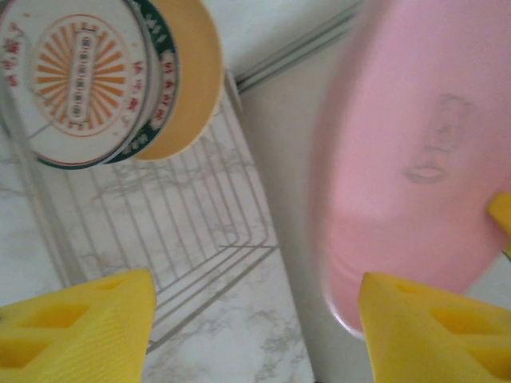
> Which way, and how far, should the hand shift sideways to be centered on the orange motif located at (76, 76)?
17.6cm to the left
> How far forward until the jaws are level with the orange motif located at (76, 76)?
about 24.0cm
> For alignment with the yellow plate located at (190, 80), is a left correction of the hand required? Reply YES or NO.
YES
> What's the vertical misalignment between the gripper heading and the yellow plate located at (190, 80), seen in the wrist cam?
1.3cm up
> How far should I advance the hand so its fingertips are level with the yellow plate located at (190, 80)?
about 26.5cm
> What up/down adjustment of the end effector, in its own frame, centers it on the orange motif located at (76, 76)?
2.2cm up
